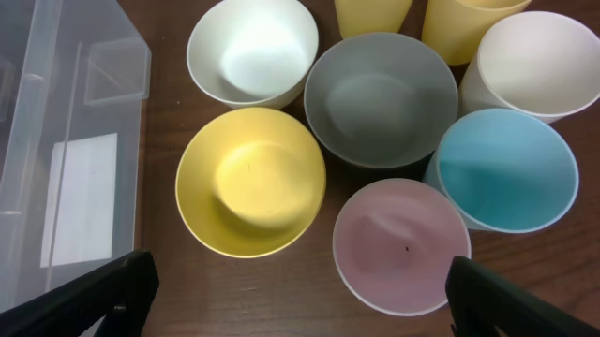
If this photo were flipped left-to-right, would the pink cup seen at (400,234) be to the left or right of the light blue cup seen at (502,167)?
A: right
B: left
=> A: right
Rotating the image by a full turn, which half holds the white cup seen at (532,75), left or right?
A: left
B: right
=> B: right
Which has less clearance from the photo's bottom edge, the pink cup seen at (400,234) or the light blue cup seen at (502,167)?
A: the light blue cup
B: the pink cup
=> B: the pink cup
Suppose two copies of the light blue cup seen at (502,167) slid sideways at the same speed in opposite directions. Which way, left or right, is the one that exits the photo first going?
A: right
B: left
=> A: right
Reading the camera's view from left to right, is the gripper reached after the white cup seen at (532,75)?
A: yes
B: no
=> B: no
